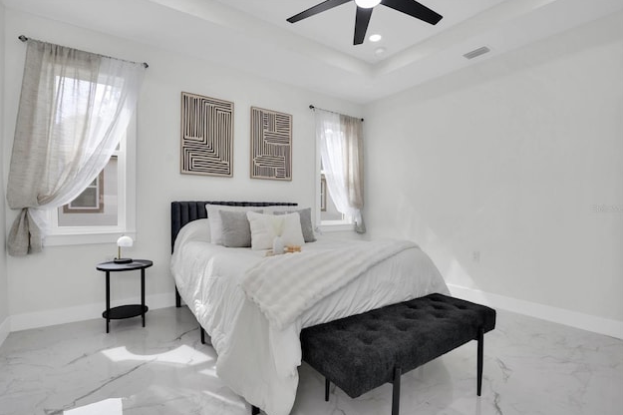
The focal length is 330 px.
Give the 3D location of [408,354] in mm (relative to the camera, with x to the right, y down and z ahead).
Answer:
(440, 670, 1495)

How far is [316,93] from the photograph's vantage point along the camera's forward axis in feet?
15.2

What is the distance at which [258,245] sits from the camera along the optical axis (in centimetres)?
282

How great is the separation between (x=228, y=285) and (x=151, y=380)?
2.48 feet

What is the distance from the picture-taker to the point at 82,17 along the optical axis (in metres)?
2.81

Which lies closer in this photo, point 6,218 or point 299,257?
point 299,257

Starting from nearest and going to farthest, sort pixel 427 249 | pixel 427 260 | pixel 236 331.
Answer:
pixel 236 331 < pixel 427 260 < pixel 427 249

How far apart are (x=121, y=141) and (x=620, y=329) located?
477 centimetres

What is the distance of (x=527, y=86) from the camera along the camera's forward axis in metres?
3.35

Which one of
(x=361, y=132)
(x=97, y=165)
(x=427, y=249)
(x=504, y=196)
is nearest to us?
(x=97, y=165)

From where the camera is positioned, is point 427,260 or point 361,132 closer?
point 427,260

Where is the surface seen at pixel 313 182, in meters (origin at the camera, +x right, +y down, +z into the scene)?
(0.03, -0.36, 4.64)

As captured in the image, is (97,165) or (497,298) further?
(497,298)

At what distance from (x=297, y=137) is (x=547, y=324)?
343 cm

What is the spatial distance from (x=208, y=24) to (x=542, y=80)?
323cm

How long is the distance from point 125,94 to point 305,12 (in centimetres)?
188

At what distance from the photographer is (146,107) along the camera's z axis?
10.8 feet

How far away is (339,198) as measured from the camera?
4887 millimetres

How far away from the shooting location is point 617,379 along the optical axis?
2.07m

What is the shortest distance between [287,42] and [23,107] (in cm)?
240

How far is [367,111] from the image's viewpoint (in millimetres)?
5129

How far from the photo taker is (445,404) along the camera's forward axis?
1.79 m

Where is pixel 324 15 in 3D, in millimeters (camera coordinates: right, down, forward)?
(124, -1846, 3163)
